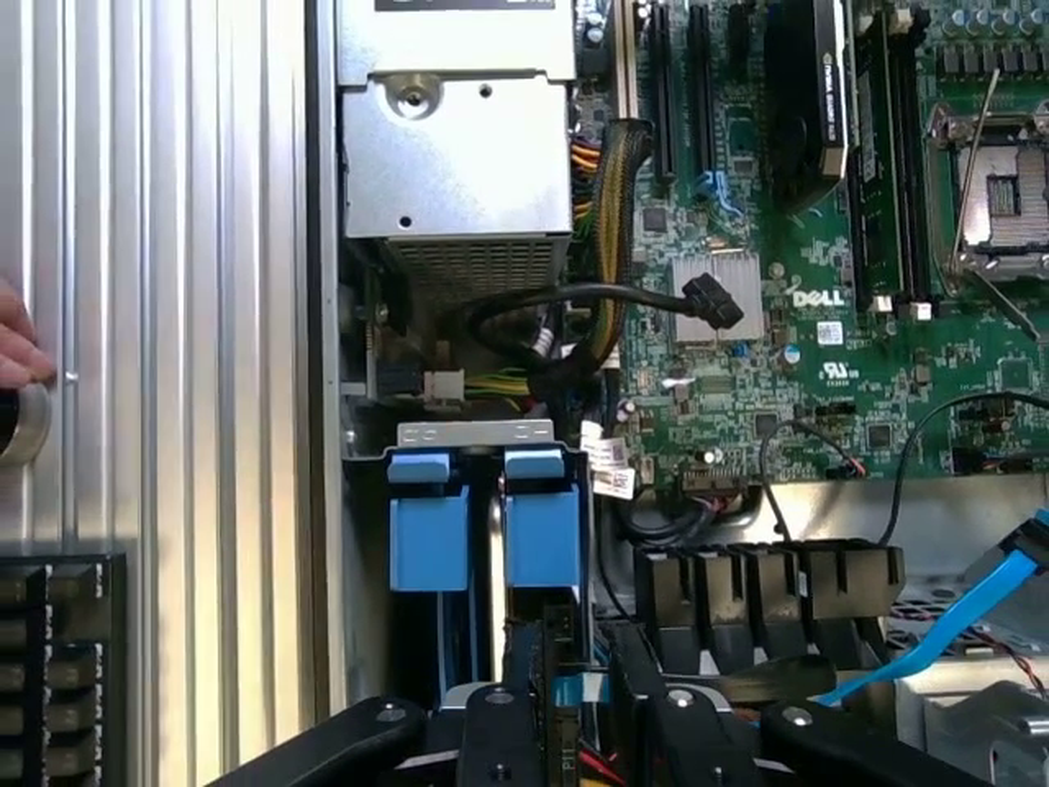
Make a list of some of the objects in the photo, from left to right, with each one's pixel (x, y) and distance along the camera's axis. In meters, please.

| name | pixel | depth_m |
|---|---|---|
| silver power supply | [454, 113] | 0.180 |
| black cable | [487, 309] | 0.254 |
| black cable | [612, 384] | 0.276 |
| black memory slot | [664, 104] | 0.327 |
| black cable | [672, 532] | 0.308 |
| black memory slot | [700, 86] | 0.329 |
| black power connector | [710, 300] | 0.254 |
| silver heat sink | [740, 272] | 0.319 |
| black graphics card | [805, 40] | 0.274 |
| green motherboard | [854, 327] | 0.331 |
| black memory slot | [854, 166] | 0.330 |
| black memory slot | [915, 268] | 0.331 |
| blue plastic lever | [1017, 568] | 0.208 |

